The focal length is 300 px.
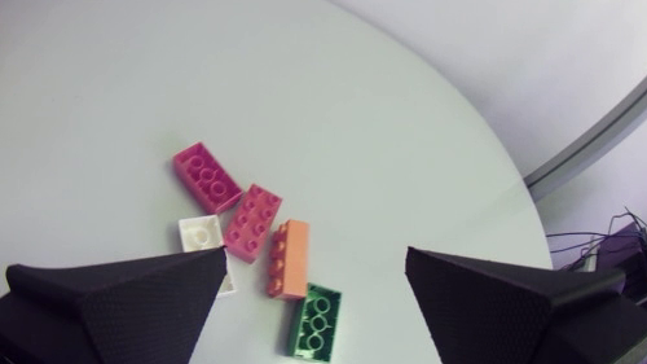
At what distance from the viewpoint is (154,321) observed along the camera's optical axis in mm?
61

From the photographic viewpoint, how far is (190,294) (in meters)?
0.080

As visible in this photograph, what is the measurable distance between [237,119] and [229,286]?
18.3 centimetres

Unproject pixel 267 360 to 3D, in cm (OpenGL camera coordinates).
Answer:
(-4.4, -14.1, -19.8)

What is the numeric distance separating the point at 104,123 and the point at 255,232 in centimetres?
19.3

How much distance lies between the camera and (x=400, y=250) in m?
0.314

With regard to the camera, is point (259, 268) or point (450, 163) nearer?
point (259, 268)

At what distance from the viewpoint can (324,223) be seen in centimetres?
28.9

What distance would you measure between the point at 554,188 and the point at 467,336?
66.9 centimetres

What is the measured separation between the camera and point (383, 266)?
293 millimetres

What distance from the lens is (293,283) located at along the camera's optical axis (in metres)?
0.212

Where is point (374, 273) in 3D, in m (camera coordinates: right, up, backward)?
(0.052, -0.093, -0.284)

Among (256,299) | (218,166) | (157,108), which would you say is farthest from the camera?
(157,108)

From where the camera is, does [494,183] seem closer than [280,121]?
No

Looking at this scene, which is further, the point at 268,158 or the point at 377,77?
the point at 377,77

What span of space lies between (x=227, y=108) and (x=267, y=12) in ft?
0.890

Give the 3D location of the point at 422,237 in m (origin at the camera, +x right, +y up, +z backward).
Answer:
(0.119, -0.067, -0.338)

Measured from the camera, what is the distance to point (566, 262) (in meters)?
0.848

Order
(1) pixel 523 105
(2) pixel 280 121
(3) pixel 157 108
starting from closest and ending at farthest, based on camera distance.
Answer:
(3) pixel 157 108 < (2) pixel 280 121 < (1) pixel 523 105

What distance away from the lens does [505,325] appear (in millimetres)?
53

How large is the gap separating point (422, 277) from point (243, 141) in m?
0.245

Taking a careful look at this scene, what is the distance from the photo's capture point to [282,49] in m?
0.417

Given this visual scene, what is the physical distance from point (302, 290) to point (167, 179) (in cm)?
15.2
